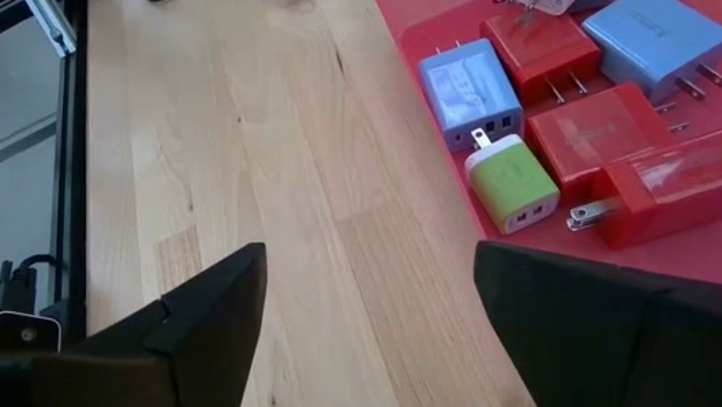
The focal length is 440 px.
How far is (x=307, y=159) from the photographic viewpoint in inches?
11.91

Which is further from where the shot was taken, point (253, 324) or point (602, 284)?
point (253, 324)

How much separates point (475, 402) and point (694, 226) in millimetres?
133

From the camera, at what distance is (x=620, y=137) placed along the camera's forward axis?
0.731 ft

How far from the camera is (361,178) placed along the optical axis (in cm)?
28.5

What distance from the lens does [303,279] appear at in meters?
0.27

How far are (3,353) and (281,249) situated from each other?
16.9 cm

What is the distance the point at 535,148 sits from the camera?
23.8 centimetres

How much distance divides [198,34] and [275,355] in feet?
0.97

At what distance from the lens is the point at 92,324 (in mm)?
296

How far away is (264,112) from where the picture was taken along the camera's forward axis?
331mm

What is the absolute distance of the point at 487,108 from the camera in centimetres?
25.0

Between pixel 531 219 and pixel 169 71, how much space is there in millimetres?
324

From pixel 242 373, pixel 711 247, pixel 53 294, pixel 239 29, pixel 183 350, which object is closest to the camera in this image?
pixel 183 350

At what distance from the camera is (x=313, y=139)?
30.8 centimetres

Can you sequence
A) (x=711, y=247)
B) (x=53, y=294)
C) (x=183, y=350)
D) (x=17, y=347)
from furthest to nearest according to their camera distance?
(x=53, y=294) → (x=17, y=347) → (x=711, y=247) → (x=183, y=350)

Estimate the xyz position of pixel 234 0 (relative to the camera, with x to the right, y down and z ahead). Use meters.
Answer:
(-0.118, -0.189, 0.399)

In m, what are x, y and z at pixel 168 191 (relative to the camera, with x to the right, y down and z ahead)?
(-0.145, -0.009, 0.325)

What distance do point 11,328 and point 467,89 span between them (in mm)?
304

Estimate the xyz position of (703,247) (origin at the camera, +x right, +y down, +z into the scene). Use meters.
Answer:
(0.162, 0.021, 0.219)

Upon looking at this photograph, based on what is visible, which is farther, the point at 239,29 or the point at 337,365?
the point at 239,29

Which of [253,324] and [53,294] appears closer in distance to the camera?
[253,324]

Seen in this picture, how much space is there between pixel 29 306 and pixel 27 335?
0.03 m
